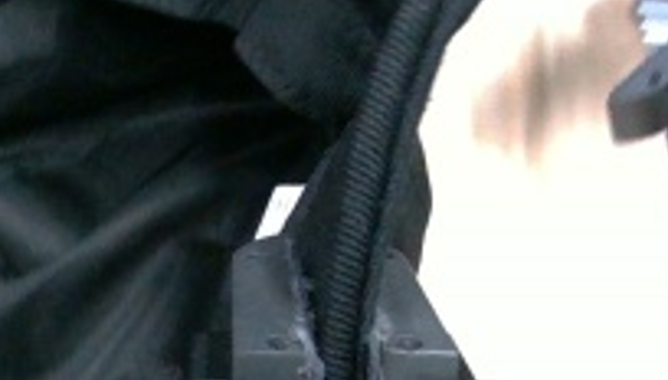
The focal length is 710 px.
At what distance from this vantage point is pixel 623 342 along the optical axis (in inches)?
9.60

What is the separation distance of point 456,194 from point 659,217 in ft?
0.24

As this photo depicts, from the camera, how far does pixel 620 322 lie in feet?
0.81

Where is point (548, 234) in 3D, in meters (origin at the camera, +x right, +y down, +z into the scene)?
(0.077, 0.017, 0.269)

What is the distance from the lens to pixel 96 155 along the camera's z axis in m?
0.24

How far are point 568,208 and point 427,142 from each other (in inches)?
2.29

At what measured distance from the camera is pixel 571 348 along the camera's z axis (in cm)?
24.2

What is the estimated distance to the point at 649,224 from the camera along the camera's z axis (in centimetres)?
27.4

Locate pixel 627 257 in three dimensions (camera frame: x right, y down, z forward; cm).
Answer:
(10.3, 2.4, 26.4)

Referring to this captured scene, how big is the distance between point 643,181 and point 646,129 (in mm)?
85

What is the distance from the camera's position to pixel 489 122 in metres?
0.30

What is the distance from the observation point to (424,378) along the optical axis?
80mm

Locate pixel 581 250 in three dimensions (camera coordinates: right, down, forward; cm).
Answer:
(8.7, 2.2, 26.5)

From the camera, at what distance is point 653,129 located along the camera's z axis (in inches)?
8.17

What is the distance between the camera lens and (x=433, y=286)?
0.25 meters
